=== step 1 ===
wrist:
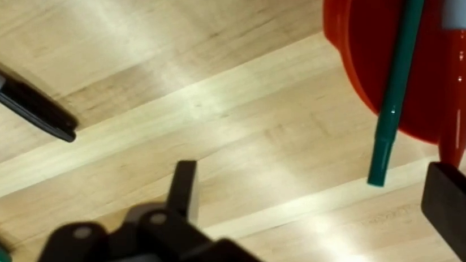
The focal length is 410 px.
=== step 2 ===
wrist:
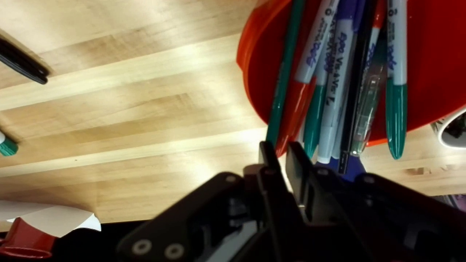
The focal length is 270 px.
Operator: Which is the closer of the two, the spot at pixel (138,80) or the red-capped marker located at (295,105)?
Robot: the red-capped marker located at (295,105)
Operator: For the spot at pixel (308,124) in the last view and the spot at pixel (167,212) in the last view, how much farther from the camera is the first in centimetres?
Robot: 7.5 centimeters
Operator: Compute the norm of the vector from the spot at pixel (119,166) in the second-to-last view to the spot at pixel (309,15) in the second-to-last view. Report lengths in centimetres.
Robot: 15.9 centimeters
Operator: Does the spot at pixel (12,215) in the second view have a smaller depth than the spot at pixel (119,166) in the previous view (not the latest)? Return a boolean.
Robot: false
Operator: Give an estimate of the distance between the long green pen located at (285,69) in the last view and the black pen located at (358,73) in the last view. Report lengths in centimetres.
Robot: 4.5 centimeters
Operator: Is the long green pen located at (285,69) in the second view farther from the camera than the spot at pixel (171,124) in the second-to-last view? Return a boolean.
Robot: false
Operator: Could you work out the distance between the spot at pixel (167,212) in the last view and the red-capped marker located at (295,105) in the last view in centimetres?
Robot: 10.2 centimeters
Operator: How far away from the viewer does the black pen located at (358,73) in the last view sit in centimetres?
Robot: 16.4 centimeters
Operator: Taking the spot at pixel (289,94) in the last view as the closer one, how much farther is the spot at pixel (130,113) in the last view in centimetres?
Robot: 12.7 centimeters
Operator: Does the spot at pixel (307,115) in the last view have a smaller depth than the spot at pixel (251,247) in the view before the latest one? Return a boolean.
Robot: true
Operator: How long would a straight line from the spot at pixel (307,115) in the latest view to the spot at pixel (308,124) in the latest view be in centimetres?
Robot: 0.6 centimeters
